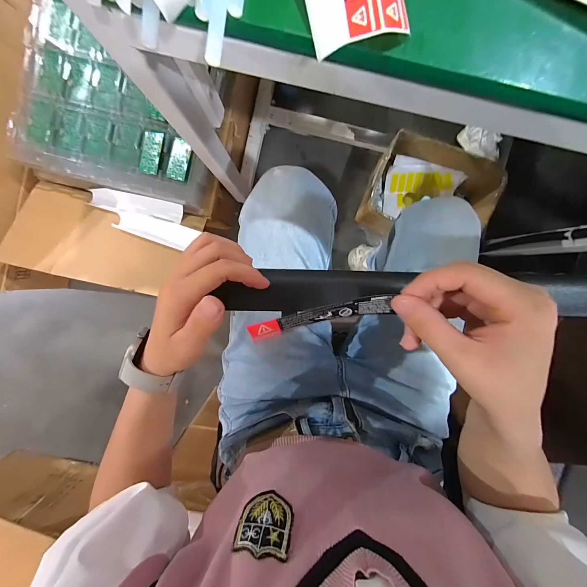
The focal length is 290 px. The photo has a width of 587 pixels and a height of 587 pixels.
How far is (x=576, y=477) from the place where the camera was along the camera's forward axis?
1.13 meters

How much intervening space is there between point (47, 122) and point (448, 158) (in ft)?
3.46

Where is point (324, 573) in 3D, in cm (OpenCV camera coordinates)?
(2.1, 18.5, 19.0)

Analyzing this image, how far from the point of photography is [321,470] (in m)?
0.28

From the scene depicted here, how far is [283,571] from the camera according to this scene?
0.20 m

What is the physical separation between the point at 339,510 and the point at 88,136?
0.90 m

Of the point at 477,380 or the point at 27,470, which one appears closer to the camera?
the point at 477,380

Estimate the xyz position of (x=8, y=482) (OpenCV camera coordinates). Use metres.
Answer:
(-0.974, 0.644, 0.973)

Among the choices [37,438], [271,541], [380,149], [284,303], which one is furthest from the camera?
[37,438]

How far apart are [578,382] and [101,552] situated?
101.5cm

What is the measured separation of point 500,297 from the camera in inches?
6.57

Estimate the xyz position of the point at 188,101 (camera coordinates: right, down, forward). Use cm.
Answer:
(-14.6, -26.7, 39.8)

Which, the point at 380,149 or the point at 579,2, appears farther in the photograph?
the point at 380,149

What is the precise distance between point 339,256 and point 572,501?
49.38 inches

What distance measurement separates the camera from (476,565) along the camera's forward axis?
0.21 metres

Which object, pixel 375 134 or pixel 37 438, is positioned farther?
pixel 37 438

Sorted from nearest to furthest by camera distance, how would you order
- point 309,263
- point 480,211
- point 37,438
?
point 309,263
point 480,211
point 37,438

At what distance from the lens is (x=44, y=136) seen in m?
0.70

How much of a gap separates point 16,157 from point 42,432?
3.243ft

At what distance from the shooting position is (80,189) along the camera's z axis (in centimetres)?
75.0

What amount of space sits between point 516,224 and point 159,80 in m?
1.28

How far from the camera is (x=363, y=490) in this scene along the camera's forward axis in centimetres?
26.2

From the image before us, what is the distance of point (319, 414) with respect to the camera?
37.9cm
